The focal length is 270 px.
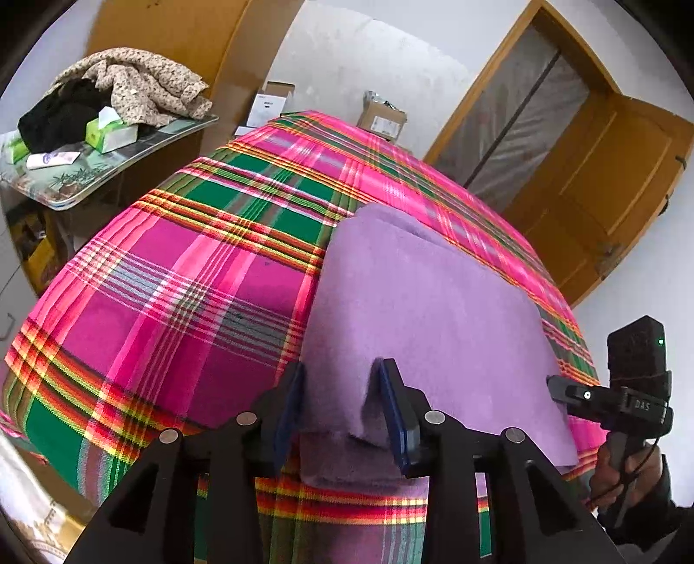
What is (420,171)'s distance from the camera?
536 millimetres

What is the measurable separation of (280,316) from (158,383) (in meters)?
0.077

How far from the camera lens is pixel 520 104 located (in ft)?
3.653

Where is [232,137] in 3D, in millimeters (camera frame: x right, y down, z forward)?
(-544, -773, 1034)

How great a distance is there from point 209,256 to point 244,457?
5.05 inches

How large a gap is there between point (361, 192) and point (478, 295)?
0.636ft

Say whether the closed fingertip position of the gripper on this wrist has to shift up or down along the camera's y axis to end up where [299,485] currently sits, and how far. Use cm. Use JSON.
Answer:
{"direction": "down", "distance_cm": 4.6}

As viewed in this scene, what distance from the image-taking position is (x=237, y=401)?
0.107m

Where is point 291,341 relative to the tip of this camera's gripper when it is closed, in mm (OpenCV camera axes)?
(-29, -12, 10)

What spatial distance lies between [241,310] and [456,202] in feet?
1.636

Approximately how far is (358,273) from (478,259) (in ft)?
0.895

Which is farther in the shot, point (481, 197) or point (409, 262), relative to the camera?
point (481, 197)

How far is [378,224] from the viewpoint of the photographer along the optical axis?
17.2cm

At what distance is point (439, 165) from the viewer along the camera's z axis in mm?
1537

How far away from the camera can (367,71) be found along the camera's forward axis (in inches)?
37.64

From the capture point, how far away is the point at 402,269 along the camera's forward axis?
15.6cm

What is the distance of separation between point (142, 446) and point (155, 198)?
0.173 meters

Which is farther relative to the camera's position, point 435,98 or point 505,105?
point 505,105

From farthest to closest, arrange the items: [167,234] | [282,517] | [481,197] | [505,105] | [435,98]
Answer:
[481,197], [505,105], [435,98], [167,234], [282,517]

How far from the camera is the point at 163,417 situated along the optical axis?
86 mm

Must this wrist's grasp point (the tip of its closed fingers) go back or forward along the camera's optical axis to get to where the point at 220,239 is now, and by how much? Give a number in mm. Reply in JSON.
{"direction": "forward", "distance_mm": 32}

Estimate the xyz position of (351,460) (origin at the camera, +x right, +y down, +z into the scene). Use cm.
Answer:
(0.2, 6.2, 9.0)

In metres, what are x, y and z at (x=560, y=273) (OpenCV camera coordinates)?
(1.106, -0.130, 1.049)

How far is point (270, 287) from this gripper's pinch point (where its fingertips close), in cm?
6.6

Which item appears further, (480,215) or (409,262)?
(480,215)

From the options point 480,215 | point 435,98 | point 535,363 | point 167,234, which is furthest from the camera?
point 435,98

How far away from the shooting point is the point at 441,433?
6.7cm
